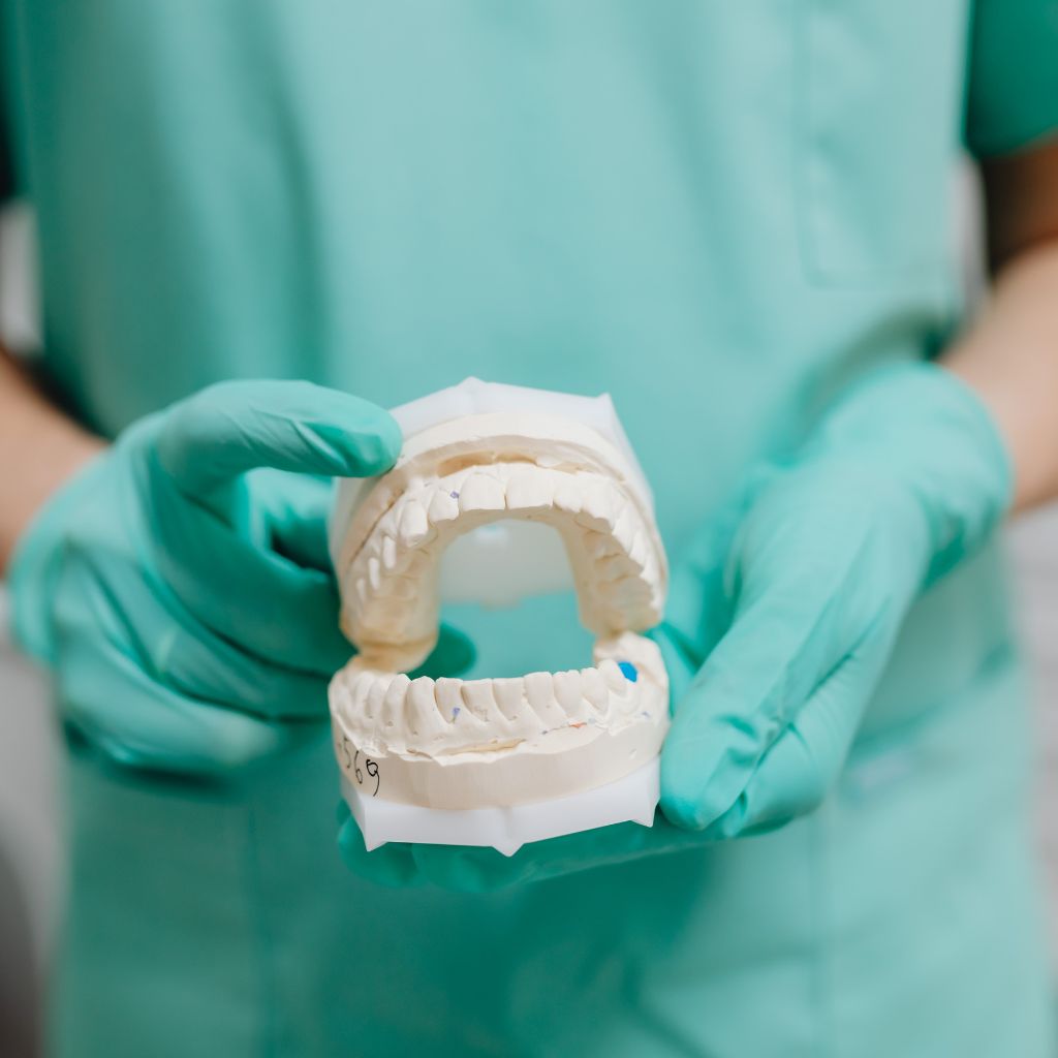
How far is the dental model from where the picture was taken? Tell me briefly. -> About 0.363 m.
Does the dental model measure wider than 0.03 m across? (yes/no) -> Yes.
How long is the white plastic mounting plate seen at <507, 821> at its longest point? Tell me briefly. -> Roughly 0.059 m.
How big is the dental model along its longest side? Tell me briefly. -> Looks like 0.094 m.
